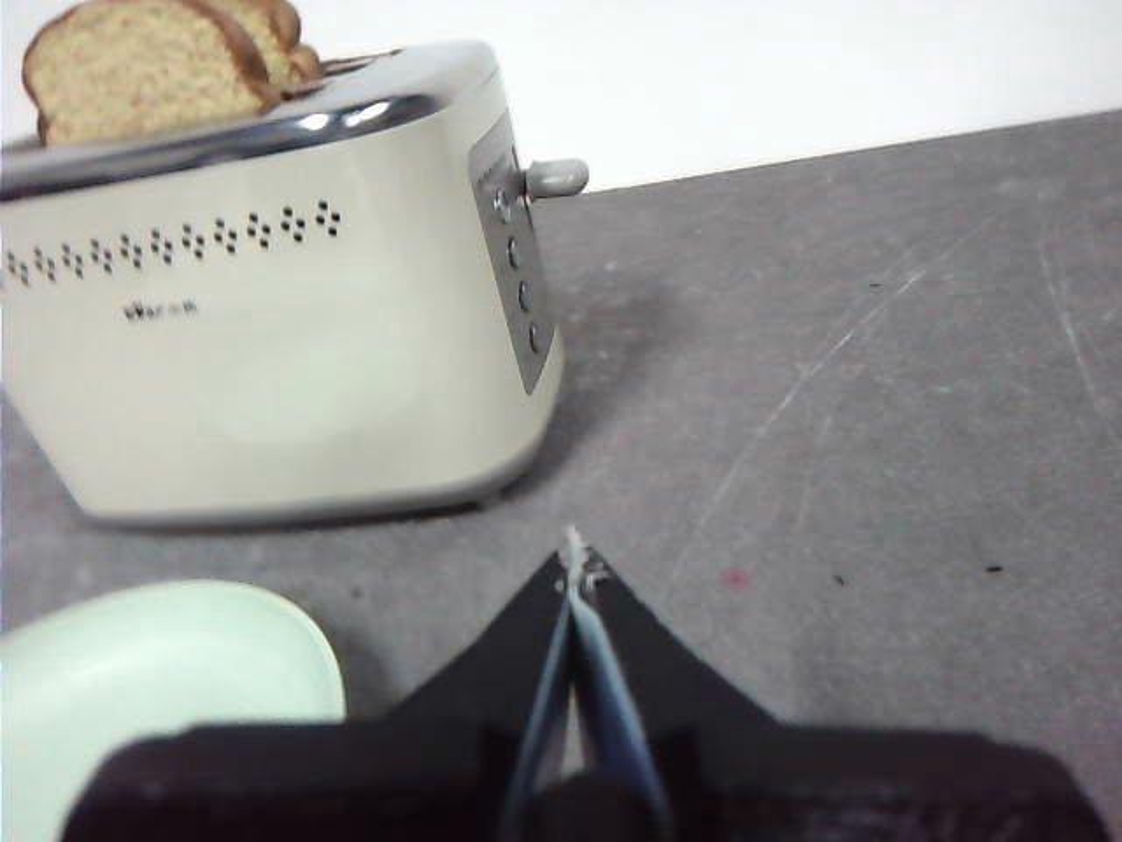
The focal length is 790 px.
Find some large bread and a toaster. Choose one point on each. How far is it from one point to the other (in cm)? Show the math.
Large bread: pixel (137, 71), depth ≈ 31.7 cm
Toaster: pixel (263, 299), depth ≈ 30.0 cm
Offset across the image ≈ 11.0 cm
Depth offset = 31.7 − 30.0 = 1.7 cm
Total distance = √(offset across the image² + depth offset²) = √(11.0² + 1.7²) = 11.1 cm
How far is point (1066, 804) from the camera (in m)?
0.054
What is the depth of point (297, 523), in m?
0.382
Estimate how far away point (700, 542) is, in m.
0.320
